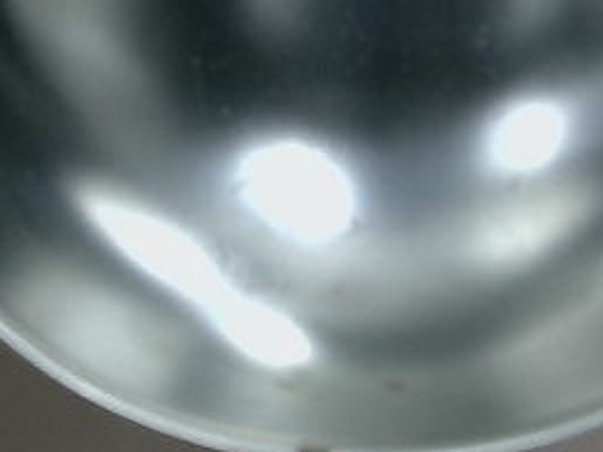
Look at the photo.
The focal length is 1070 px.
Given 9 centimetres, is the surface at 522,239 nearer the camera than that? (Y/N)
N.
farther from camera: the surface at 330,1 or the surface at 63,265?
The surface at 330,1.
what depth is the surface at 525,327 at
Approximately 11.9 centimetres.
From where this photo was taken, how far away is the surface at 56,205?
Approximately 11.8 centimetres.
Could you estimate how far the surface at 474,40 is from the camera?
Approximately 13.4 centimetres.
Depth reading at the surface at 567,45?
Approximately 13.3 centimetres.
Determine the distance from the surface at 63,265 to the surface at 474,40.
Approximately 5.8 centimetres.
